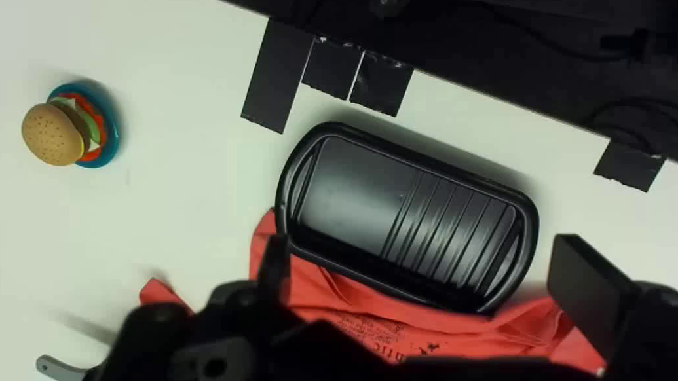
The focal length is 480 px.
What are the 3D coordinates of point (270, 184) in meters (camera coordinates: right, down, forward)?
(-0.077, -0.006, 0.534)

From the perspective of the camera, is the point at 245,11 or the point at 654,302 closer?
the point at 654,302

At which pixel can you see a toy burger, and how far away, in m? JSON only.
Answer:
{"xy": [58, 134], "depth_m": 0.508}

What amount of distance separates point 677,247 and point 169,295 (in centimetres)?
55.7

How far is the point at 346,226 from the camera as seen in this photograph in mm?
523

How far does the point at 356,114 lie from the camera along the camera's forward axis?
501 mm

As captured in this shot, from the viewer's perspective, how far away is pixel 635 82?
3.821ft

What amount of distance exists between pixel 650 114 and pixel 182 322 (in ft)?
4.386

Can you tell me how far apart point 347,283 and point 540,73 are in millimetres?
915

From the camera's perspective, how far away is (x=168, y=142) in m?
0.541

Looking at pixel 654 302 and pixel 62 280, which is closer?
pixel 654 302

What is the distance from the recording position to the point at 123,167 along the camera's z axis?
1.845 feet

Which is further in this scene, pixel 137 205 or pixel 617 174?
pixel 137 205

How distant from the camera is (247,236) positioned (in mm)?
559

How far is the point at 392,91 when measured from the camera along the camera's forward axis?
0.488 metres

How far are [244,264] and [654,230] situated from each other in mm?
428

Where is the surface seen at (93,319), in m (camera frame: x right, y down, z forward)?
(-0.337, 0.177, 0.648)

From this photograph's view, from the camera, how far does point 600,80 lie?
118.0cm
